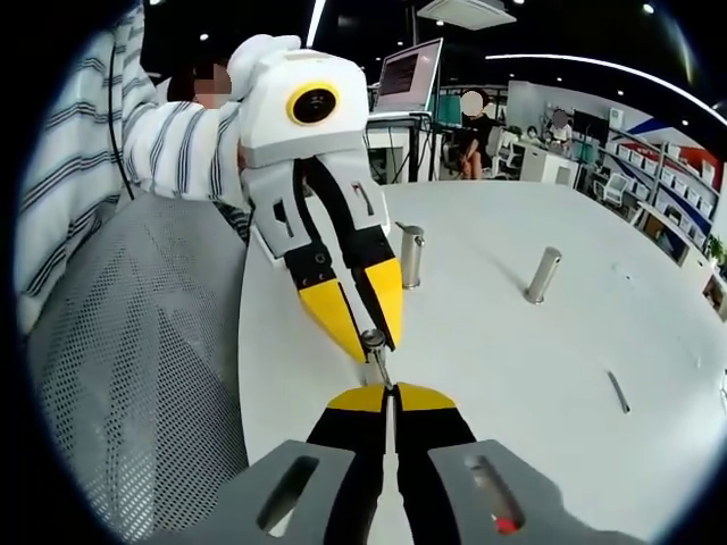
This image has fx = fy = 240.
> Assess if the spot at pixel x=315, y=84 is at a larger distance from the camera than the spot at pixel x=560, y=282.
no
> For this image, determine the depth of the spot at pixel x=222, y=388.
170 mm
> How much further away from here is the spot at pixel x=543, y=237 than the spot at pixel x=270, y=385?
193 mm
